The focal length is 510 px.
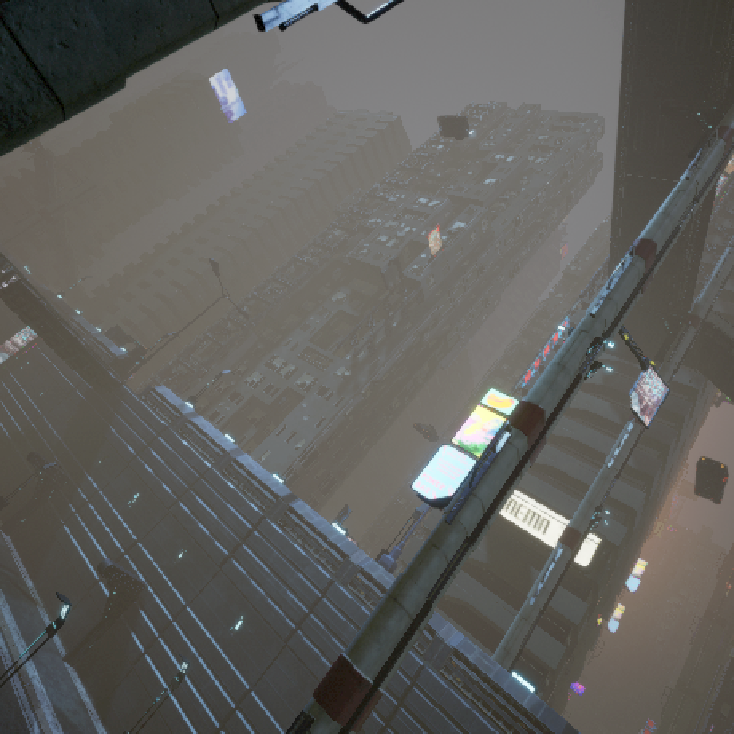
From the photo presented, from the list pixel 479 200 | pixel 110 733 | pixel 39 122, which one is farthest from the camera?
pixel 479 200

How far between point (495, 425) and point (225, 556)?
2025cm

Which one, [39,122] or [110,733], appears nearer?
[39,122]

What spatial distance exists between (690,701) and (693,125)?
206ft

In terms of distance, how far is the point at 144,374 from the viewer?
78816 millimetres

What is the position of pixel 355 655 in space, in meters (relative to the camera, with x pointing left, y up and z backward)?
(0.31, -7.10, -13.65)

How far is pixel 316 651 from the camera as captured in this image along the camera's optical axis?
26.3 meters

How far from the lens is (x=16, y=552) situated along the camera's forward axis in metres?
35.0

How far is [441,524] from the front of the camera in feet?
49.8

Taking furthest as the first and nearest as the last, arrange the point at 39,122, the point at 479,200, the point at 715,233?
the point at 479,200 → the point at 715,233 → the point at 39,122

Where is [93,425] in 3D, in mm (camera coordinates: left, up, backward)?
(21810, -4403, -41122)

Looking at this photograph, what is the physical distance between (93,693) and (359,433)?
34482mm

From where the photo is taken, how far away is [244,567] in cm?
3000

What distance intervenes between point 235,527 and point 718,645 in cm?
6247

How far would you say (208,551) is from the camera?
31220mm

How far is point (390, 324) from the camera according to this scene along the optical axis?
57301 mm

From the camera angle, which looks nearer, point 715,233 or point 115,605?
point 115,605

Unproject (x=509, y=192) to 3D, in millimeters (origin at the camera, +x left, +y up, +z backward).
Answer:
(-20120, 24892, -69934)

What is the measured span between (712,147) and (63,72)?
26874 millimetres

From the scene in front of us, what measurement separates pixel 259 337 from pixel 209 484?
32.1 meters

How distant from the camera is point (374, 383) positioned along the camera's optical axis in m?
56.2

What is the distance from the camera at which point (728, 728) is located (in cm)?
4664

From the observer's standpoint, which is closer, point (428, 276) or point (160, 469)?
point (160, 469)
